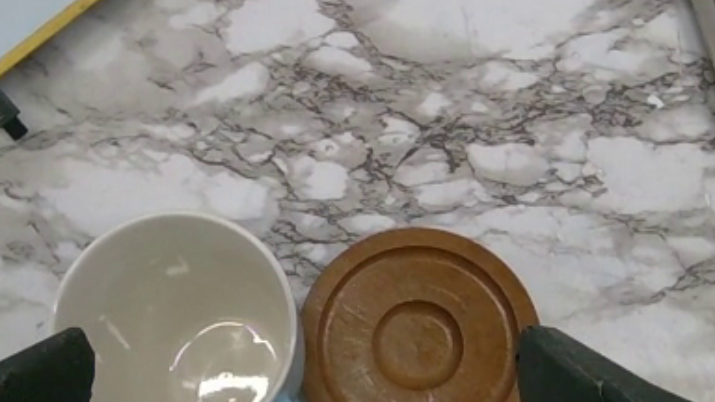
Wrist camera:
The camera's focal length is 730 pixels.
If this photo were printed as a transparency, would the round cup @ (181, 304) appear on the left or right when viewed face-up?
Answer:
left
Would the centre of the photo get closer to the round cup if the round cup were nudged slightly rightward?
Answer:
yes
